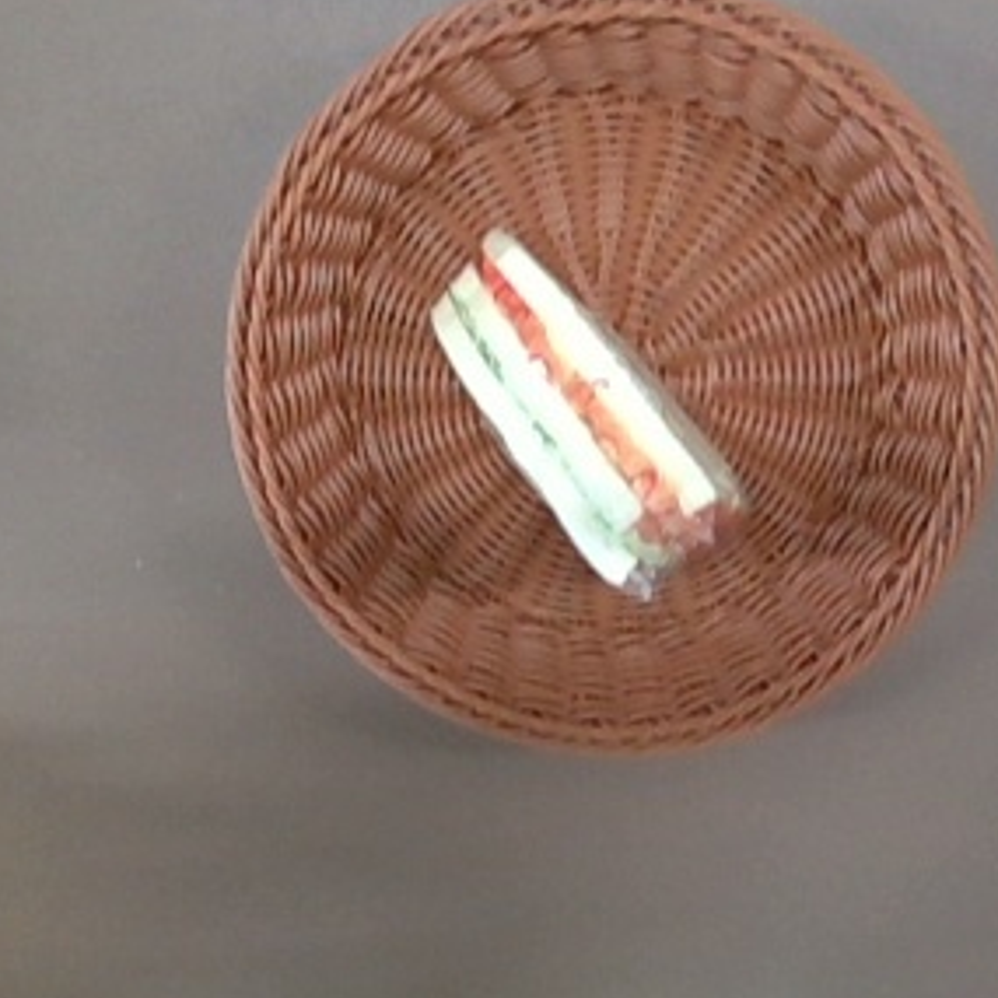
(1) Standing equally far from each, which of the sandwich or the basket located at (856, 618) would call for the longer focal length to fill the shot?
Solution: the sandwich
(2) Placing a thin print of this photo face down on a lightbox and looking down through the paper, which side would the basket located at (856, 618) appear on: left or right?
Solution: left
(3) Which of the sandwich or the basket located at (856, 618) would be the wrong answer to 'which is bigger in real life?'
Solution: the sandwich
